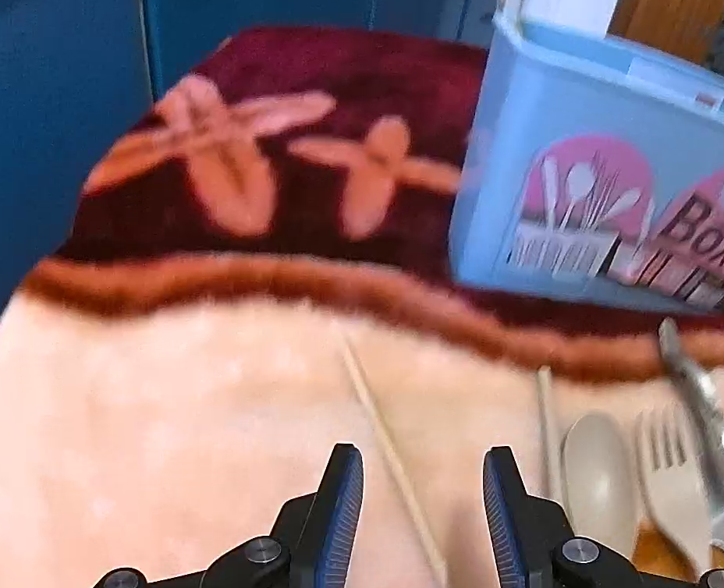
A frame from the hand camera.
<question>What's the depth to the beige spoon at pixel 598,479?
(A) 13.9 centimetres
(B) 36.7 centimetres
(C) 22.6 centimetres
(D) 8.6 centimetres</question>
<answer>A</answer>
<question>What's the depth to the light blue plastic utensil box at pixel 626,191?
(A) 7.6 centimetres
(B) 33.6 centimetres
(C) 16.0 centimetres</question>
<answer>C</answer>
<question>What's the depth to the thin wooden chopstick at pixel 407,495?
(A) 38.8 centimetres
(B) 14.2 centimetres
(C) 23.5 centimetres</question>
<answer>B</answer>
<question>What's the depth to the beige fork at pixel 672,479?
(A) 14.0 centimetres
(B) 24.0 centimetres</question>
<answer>A</answer>
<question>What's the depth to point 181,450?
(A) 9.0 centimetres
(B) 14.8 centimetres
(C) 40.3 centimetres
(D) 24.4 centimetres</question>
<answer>B</answer>
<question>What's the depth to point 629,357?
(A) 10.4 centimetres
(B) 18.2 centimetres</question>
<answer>B</answer>
